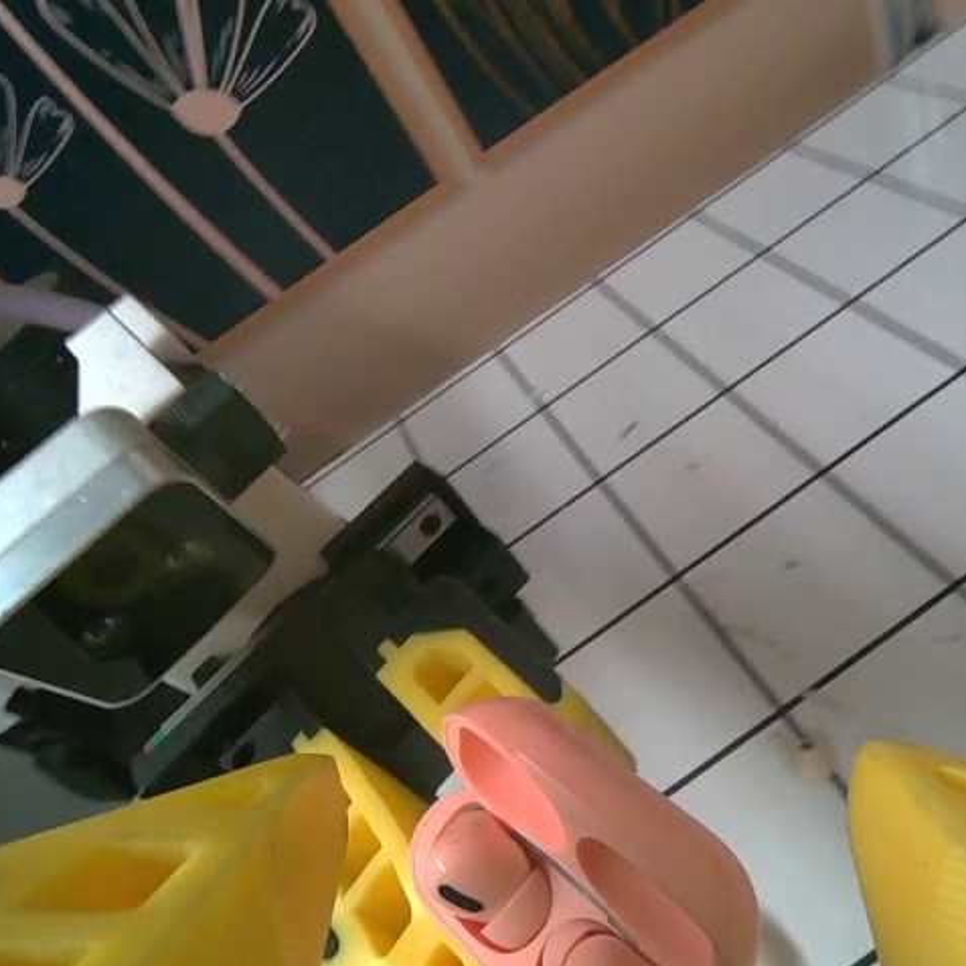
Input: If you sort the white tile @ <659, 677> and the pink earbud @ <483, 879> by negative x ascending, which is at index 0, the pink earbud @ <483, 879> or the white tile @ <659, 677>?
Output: the white tile
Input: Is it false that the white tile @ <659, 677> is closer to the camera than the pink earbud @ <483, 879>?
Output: yes
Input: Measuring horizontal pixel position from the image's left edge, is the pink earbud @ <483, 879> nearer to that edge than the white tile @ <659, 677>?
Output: yes
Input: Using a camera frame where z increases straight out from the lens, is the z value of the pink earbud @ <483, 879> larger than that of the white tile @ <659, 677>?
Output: no
